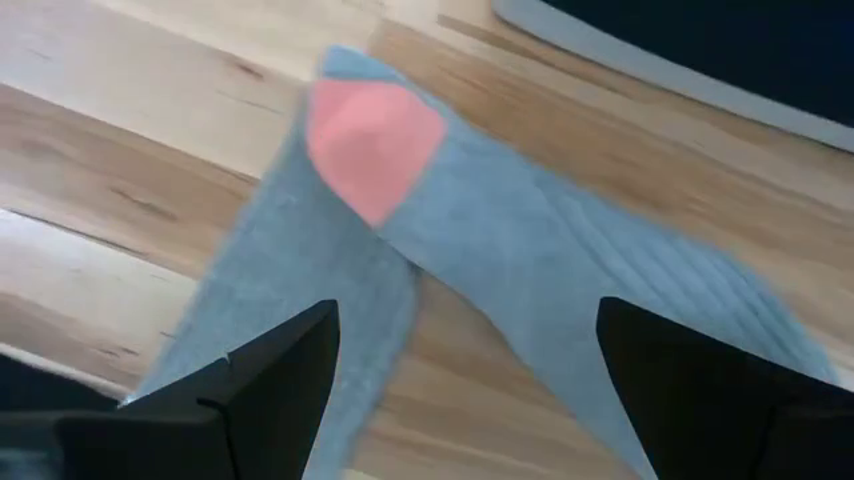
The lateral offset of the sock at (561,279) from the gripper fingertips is 40mm to the right.
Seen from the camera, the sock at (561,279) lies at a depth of 173mm.
